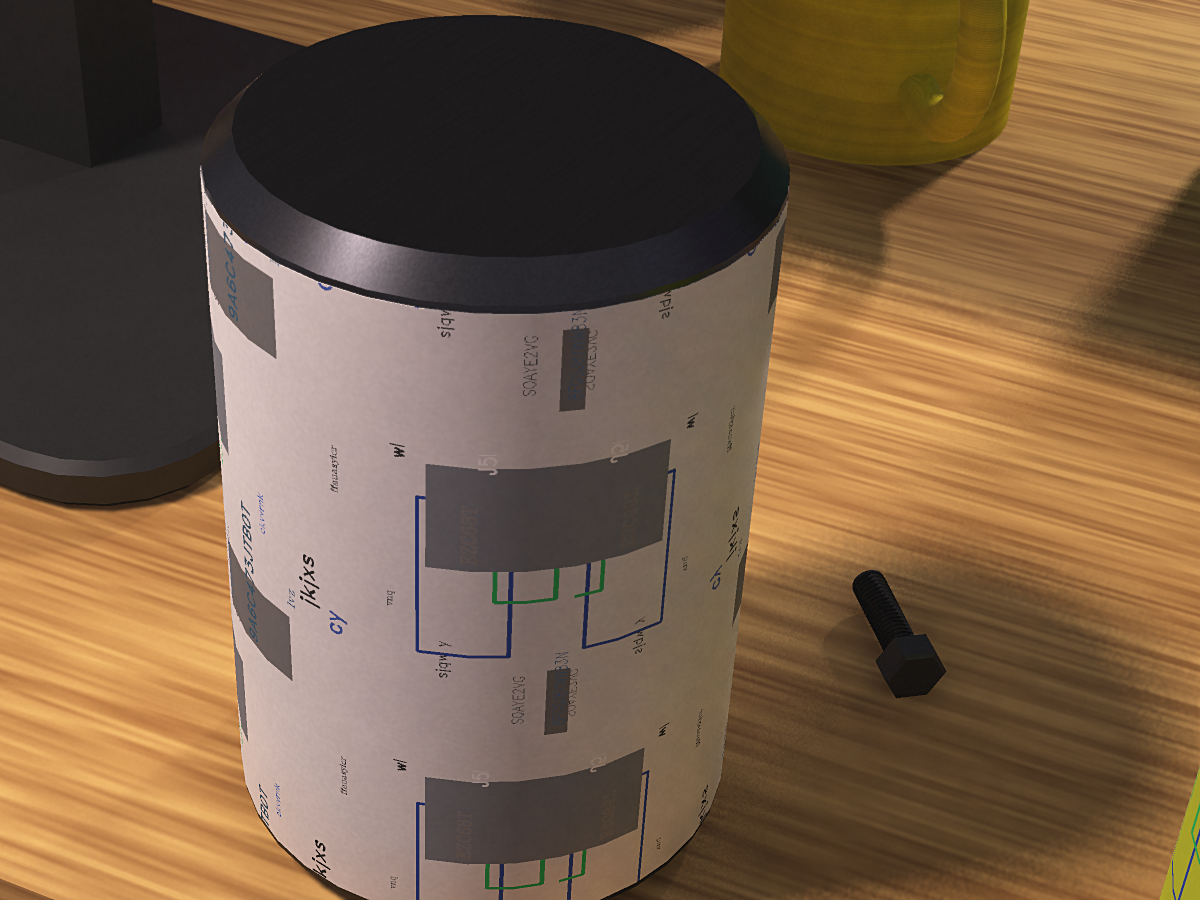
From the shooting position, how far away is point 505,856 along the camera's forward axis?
28.3cm

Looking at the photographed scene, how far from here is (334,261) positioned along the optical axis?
0.234 m

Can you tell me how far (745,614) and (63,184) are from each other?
18.7 centimetres

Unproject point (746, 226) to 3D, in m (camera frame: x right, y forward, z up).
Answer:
(0.017, 0.246, 0.027)

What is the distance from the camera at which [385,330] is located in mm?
235

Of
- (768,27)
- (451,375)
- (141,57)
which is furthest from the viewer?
(768,27)

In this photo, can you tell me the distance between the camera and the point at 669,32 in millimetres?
548

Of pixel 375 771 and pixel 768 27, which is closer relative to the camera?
pixel 375 771

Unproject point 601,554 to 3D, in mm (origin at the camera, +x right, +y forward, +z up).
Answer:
(0, 256, -13)

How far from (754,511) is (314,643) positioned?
5.05 inches

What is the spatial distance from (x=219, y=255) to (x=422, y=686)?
0.061 m

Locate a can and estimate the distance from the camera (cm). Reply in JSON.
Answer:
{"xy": [488, 446], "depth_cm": 24.2}

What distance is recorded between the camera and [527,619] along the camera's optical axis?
258 millimetres

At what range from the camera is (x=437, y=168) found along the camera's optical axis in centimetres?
24.8

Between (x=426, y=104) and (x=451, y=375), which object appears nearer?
(x=451, y=375)

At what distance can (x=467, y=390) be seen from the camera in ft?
0.779

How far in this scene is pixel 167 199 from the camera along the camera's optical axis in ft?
1.448

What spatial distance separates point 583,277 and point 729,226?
0.070 ft
